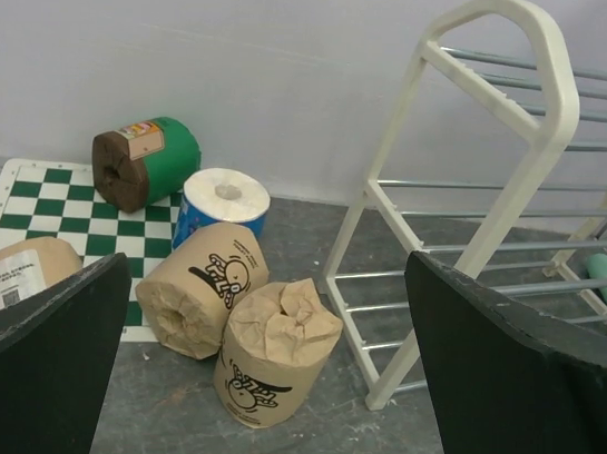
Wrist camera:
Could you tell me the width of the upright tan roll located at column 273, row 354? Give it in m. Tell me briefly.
0.099 m or so.

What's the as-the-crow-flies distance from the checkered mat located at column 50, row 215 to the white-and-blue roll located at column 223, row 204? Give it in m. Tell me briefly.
Roughly 0.249 m.

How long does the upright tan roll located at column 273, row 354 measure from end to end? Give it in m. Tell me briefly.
Approximately 0.159 m.

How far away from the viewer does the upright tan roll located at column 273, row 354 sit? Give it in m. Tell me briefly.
It's about 0.428 m away.

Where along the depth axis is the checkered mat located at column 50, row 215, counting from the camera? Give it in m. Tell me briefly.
Depth: 0.656 m.

